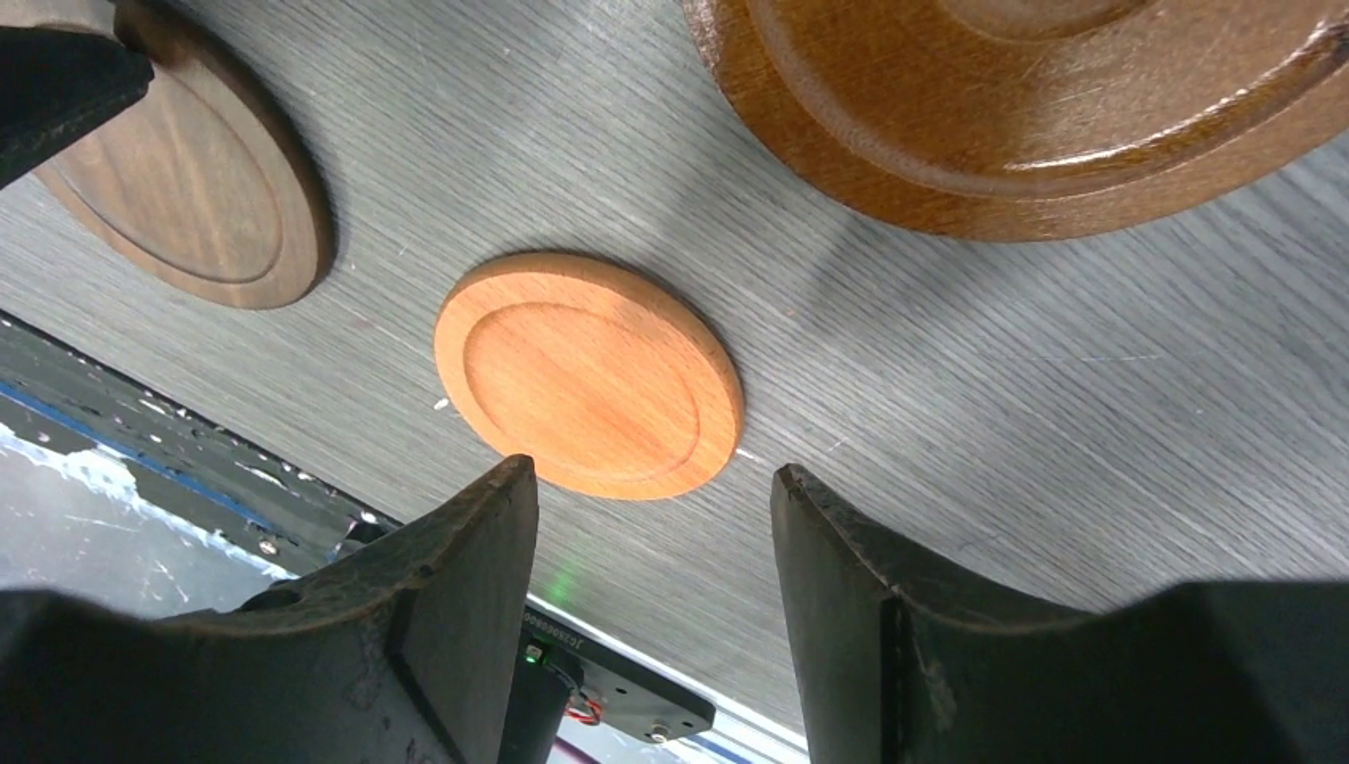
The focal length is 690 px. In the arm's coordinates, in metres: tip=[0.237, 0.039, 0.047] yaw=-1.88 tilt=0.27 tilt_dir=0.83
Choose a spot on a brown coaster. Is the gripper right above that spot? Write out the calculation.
Brown coaster: at (587, 374)
Going straight down, the gripper lands at: (687, 370)
Error right in the picture ≈ -0.028 m
Error up in the picture ≈ -0.009 m
Picture right, in the arm's axes = (cos(yaw), sin(yaw)) = (cos(-1.88), sin(-1.88)) = (-0.304, -0.953)
Picture up, in the arm's axes = (-sin(yaw), cos(yaw)) = (0.953, -0.304)
Move = error right · picture right + error up · picture up = -0.028 · (-0.304, -0.953) + (-0.009) · (0.953, -0.304) = (0.000, 0.029) m
New position = tip + move = (0.237, 0.039) + (0.000, 0.029) = (0.237, 0.068) m
Length of the move = √(0.000² + 0.029²) = 0.029 m
Lined up (within 0.02 m)? 0.029 ≥ 0.02, so no
